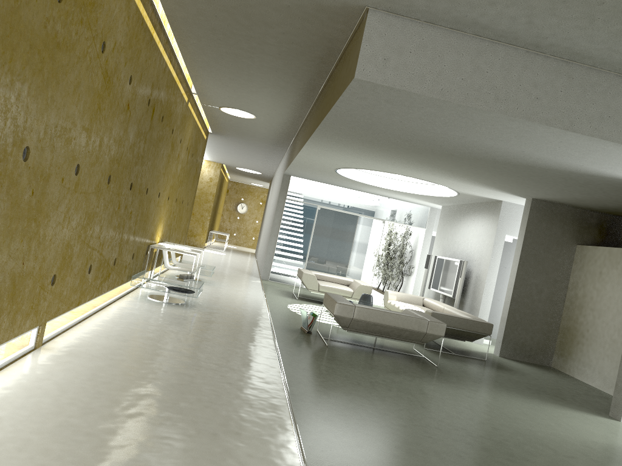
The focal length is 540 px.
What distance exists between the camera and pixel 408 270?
46.7ft

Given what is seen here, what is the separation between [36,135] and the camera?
3387 mm

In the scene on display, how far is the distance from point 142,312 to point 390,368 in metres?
3.03

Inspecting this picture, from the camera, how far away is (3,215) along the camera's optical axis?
318cm

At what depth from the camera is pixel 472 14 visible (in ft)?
14.0

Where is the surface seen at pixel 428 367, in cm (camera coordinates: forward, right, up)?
(681, 149, -170)

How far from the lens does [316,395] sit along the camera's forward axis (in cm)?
457

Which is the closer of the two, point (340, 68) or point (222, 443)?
point (222, 443)

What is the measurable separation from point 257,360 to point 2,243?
2.77 meters

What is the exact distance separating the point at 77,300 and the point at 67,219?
108 centimetres

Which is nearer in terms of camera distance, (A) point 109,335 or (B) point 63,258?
(B) point 63,258

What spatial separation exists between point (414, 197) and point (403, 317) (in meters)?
6.18

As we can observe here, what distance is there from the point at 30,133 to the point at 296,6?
261 centimetres

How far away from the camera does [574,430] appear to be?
523 centimetres

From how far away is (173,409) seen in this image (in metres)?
3.59

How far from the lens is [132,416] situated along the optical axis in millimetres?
3323

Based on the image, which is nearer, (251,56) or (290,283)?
(251,56)

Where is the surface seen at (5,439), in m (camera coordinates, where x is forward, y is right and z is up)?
(2.71, -1.53, -1.04)

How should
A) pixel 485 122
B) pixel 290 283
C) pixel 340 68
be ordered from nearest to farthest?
pixel 485 122, pixel 340 68, pixel 290 283

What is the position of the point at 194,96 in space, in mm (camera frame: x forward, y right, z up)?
(9494, -2061, 2403)

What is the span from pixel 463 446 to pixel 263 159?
13.1 meters

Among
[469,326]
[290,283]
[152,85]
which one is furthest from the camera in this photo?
[290,283]

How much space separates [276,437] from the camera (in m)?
3.47
